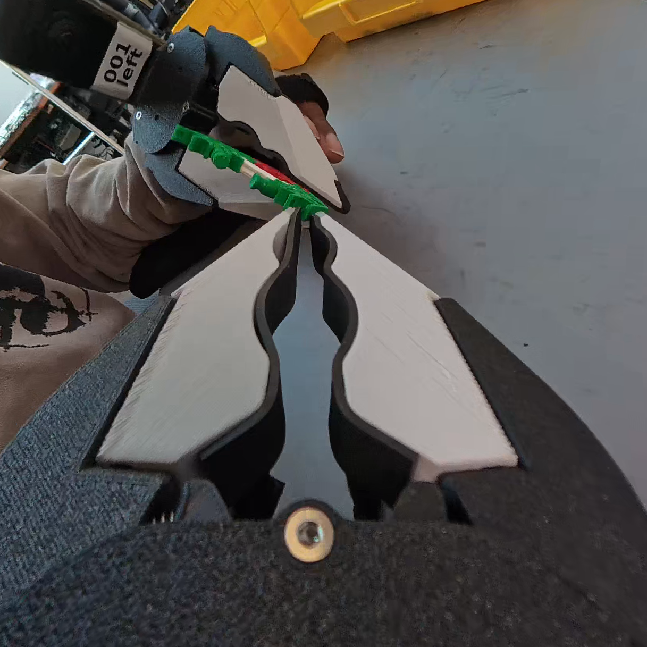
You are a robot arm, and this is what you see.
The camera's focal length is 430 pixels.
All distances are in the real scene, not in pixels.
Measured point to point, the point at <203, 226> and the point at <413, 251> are 23 centimetres apart.
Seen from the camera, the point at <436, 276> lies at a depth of 22 centimetres.
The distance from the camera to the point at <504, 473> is 7 centimetres.
